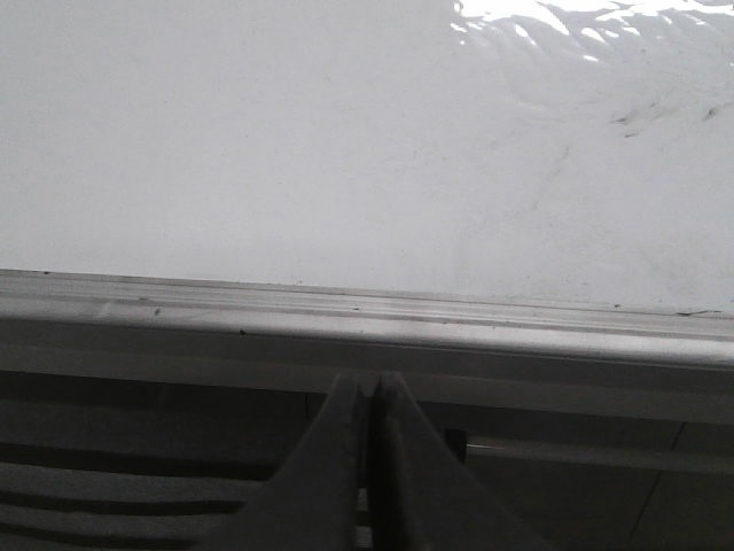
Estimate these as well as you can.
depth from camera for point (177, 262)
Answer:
I'd say 23.0cm.
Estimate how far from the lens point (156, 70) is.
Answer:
Somewhere near 23.8cm.
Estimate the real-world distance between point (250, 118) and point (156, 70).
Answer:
I'd say 4.5cm.
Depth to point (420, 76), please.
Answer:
22.9cm or so.
